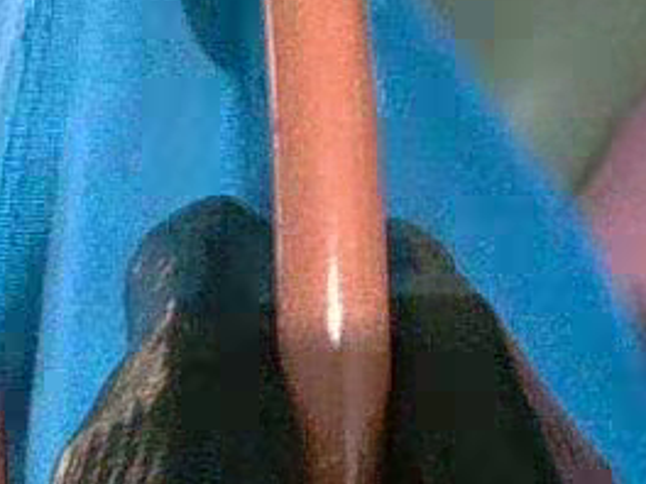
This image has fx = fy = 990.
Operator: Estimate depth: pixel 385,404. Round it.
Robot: 7 cm
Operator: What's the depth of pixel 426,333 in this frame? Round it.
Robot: 7 cm
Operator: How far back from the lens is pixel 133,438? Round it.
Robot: 6 cm
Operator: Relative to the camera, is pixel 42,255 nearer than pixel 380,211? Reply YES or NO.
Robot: NO
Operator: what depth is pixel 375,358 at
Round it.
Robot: 7 cm
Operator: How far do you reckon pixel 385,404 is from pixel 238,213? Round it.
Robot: 3 cm
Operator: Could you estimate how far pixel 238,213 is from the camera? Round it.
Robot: 9 cm
